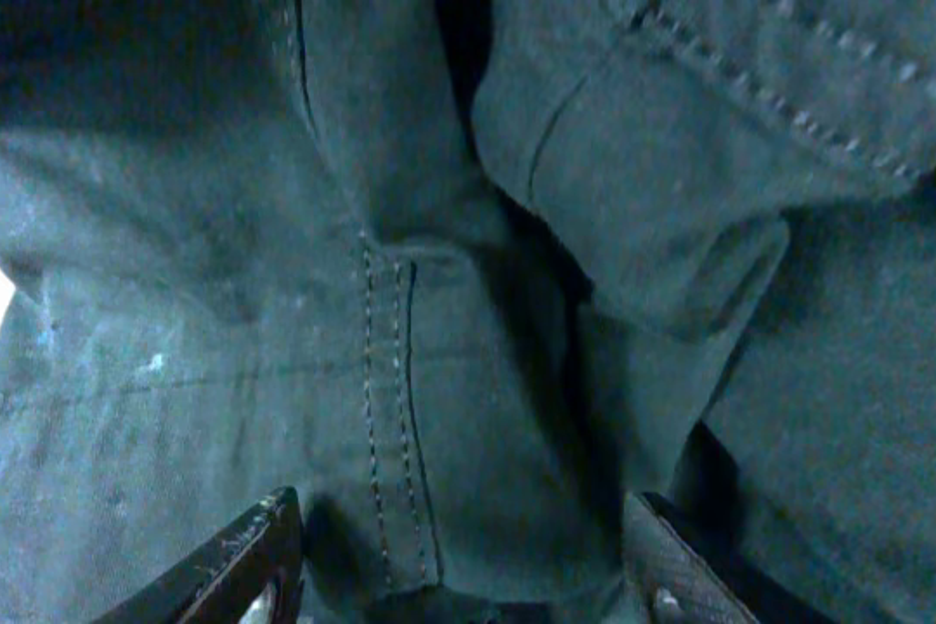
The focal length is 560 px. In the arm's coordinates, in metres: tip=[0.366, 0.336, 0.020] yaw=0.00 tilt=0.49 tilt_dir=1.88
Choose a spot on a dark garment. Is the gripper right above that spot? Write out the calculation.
Dark garment: at (300, 321)
Spot straight below the gripper: (473, 516)
Error right in the image ≈ -0.038 m
Error up in the image ≈ 0.033 m
Image right, in the arm's axes = (cos(yaw), sin(yaw)) = (cos(0.00), sin(0.00)) = (1.000, 0.000)
Image up, in the arm's axes = (-sin(yaw), cos(yaw)) = (0.000, 1.000)
Move = error right * image right + error up * image up = -0.038 * (1.000, 0.000) + 0.033 * (0.000, 1.000) = (-0.038, 0.033) m
Target = tip + move = (0.366, 0.336) + (-0.038, 0.033) = (0.328, 0.369) m
Distance to move = sqrt((-0.038)^2 + 0.033^2) = 0.050 m
Lined up (within 0.02 m)? 0.050 >= 0.02, so no
